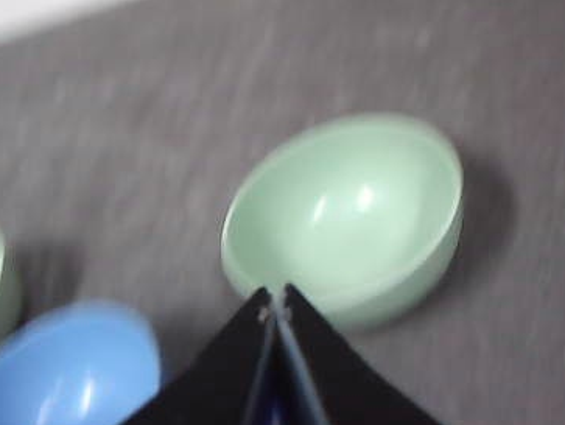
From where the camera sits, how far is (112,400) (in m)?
0.421

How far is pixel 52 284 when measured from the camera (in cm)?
52.6

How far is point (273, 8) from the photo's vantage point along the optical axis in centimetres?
66.8

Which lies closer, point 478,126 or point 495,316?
point 495,316

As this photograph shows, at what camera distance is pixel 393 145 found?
1.348 feet

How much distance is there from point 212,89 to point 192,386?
1.767ft

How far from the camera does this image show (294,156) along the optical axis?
1.436 ft

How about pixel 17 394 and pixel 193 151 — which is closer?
pixel 17 394

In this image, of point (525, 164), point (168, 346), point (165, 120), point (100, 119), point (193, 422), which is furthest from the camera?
point (100, 119)

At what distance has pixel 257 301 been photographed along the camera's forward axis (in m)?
0.122

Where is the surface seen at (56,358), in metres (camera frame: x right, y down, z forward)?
(-0.134, 0.087, 0.424)

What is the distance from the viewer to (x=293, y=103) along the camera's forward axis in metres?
0.552

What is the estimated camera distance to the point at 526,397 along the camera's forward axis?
32.6cm

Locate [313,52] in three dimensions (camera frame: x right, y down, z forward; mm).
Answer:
(26, -136, 587)

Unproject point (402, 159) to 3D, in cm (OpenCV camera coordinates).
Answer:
(7.0, -3.1, 41.1)

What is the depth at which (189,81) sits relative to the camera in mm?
640

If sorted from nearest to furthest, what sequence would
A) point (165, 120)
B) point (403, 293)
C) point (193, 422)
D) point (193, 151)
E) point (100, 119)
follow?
point (193, 422), point (403, 293), point (193, 151), point (165, 120), point (100, 119)

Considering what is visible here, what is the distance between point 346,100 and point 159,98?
19.9cm

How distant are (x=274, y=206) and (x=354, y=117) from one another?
0.366ft

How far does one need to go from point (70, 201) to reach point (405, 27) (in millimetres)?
310

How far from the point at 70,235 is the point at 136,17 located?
0.336m

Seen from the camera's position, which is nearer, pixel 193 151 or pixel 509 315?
pixel 509 315

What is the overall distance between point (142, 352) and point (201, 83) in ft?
0.993
